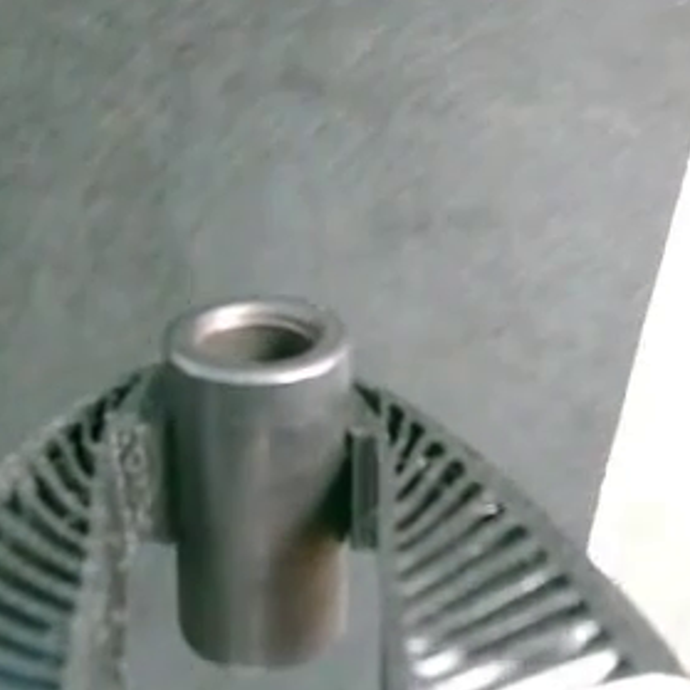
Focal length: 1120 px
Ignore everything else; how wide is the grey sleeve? about 0.020 metres
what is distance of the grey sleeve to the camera about 0.124 metres
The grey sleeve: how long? about 0.042 metres
